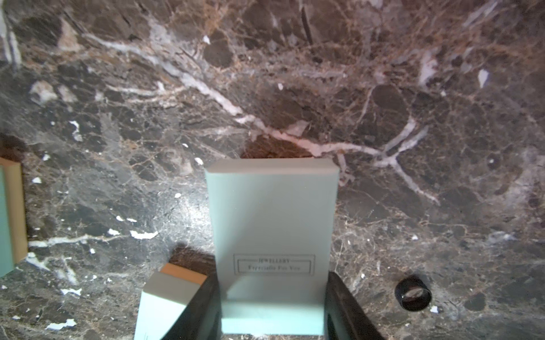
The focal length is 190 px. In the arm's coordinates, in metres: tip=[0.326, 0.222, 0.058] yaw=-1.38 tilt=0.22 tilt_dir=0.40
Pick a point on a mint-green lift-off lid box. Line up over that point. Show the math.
Mint-green lift-off lid box: pixel (273, 199)
Where the gripper would land: (270, 283)
Error right in the image ≈ 0.002 m
Error up in the image ≈ 0.046 m
Image right, in the arm's axes = (cos(yaw), sin(yaw)) = (cos(-1.38), sin(-1.38)) = (0.190, -0.982)
Image up, in the arm's axes = (-sin(yaw), cos(yaw)) = (0.982, 0.190)
Move = error right · image right + error up · image up = 0.002 · (0.190, -0.982) + 0.046 · (0.982, 0.190) = (0.046, 0.007) m
New position = tip + move = (0.326, 0.222) + (0.046, 0.007) = (0.372, 0.229) m
Distance to move = √(0.046² + 0.007²) = 0.047 m
Already lined up (within 0.02 m)? 0.047 ≥ 0.02, so no
